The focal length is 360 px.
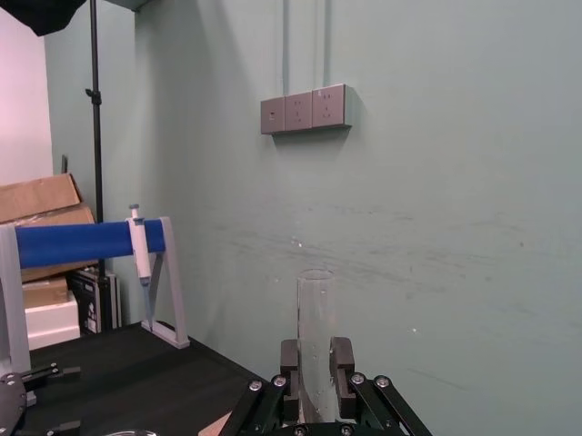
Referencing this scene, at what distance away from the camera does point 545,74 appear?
568 millimetres

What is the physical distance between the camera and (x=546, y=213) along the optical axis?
1.895 feet

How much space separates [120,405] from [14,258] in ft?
0.940

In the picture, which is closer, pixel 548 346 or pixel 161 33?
pixel 548 346

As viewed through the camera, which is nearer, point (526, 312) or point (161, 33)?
point (526, 312)

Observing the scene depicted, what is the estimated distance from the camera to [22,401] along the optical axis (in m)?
0.384

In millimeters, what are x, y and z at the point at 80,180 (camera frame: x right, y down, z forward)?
(-1253, -255, 2080)

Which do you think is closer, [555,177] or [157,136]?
[555,177]

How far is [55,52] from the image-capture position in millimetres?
2219

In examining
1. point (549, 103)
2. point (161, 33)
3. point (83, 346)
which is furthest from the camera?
point (161, 33)

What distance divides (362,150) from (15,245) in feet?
2.196

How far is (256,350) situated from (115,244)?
586 millimetres

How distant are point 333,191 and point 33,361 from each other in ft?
2.349

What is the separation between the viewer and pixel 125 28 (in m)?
1.531

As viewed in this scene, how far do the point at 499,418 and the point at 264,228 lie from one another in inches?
27.20

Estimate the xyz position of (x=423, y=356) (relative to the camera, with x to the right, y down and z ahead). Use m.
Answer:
(0.266, 0.275, 0.736)

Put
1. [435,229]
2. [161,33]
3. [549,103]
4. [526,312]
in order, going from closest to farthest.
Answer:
[549,103] → [526,312] → [435,229] → [161,33]

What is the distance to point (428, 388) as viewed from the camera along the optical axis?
0.733 m

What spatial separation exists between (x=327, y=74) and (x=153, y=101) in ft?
2.844

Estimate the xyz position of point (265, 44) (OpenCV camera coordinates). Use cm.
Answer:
(-7.8, -49.1, 97.2)

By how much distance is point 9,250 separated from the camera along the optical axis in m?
0.553

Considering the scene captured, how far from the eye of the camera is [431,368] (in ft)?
2.385

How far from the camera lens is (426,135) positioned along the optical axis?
2.299 feet
